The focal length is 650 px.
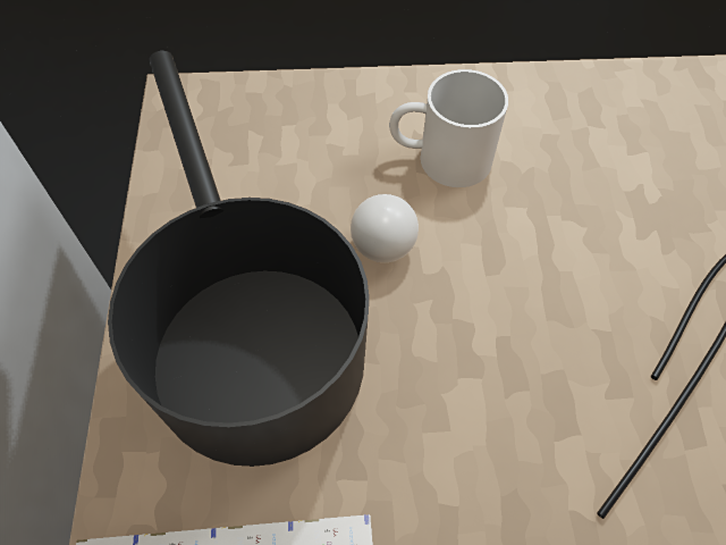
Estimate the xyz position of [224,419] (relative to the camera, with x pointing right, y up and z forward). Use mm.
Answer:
(-121, -128, 571)

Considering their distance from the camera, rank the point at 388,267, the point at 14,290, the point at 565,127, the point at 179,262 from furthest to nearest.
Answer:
the point at 14,290 → the point at 565,127 → the point at 388,267 → the point at 179,262

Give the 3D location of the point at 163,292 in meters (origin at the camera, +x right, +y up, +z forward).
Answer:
(-0.179, -0.018, 0.587)

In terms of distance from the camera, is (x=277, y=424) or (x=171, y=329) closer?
(x=277, y=424)

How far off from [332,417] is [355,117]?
37.5 centimetres

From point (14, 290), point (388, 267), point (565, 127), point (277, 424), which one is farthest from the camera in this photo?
point (14, 290)

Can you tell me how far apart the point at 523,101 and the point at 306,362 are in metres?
0.41

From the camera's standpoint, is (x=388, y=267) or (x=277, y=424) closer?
(x=277, y=424)

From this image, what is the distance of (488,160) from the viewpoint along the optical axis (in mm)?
688

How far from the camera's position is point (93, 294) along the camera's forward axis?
1.16 m

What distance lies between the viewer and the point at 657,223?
0.69 metres

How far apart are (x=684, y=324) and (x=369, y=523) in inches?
13.72

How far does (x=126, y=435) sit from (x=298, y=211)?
24.5 centimetres

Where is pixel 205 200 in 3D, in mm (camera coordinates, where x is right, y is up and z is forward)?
(-133, 61, 555)

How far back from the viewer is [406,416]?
0.58m

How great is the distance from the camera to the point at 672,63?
812 mm

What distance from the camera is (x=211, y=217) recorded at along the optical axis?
564 millimetres

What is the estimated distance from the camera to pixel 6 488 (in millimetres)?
841

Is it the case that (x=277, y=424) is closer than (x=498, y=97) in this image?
Yes

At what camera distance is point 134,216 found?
2.256ft

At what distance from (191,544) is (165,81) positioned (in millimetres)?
397

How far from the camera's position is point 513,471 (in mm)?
552

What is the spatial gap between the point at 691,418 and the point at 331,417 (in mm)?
318
